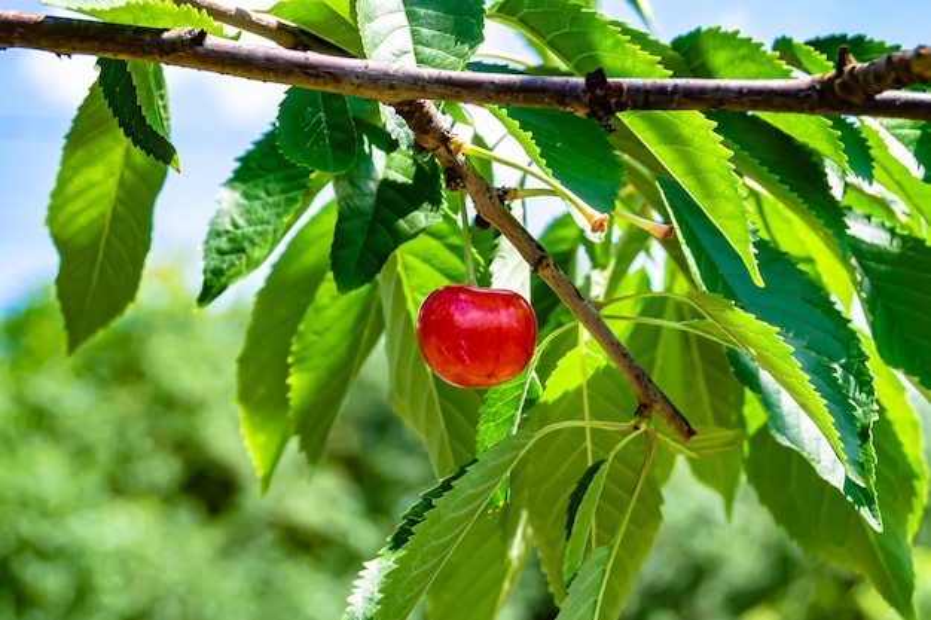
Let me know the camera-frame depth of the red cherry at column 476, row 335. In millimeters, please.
Around 282mm.
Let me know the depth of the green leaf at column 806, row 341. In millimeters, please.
Around 299mm.
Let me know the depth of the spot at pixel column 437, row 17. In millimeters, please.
Around 259mm.
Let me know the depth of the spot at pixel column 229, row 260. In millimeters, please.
Around 318mm.
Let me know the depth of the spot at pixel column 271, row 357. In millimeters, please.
Around 389mm.
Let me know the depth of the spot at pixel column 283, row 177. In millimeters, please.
Around 329mm.
